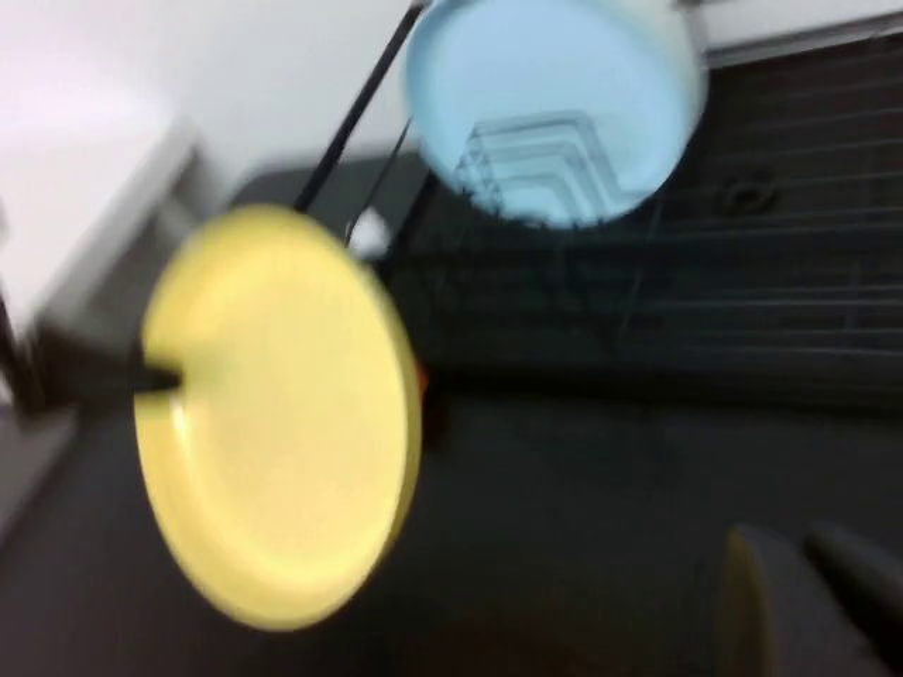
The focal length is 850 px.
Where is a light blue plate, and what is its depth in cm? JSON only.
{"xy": [553, 112], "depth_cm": 57.1}
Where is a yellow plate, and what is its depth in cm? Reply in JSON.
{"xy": [280, 459], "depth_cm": 42.3}
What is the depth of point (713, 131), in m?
0.604
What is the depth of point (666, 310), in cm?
53.5
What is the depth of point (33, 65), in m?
0.974
